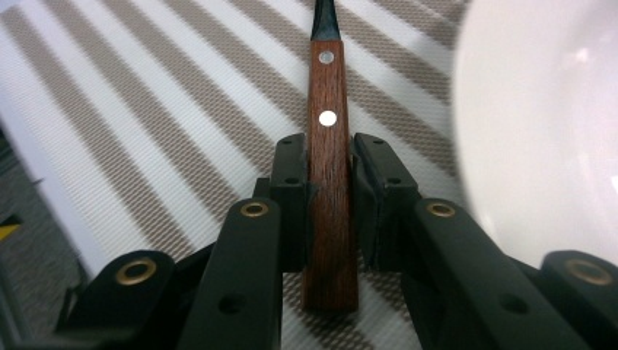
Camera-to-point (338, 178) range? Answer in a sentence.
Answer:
Point (338, 178) has a depth from the camera of 9.5 cm.
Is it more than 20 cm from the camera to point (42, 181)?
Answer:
no
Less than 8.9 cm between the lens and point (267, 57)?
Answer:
no
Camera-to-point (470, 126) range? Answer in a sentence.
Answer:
The depth at point (470, 126) is 7.5 cm.
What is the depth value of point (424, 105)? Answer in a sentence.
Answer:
From the viewpoint of this photo, point (424, 105) is 11.8 cm away.
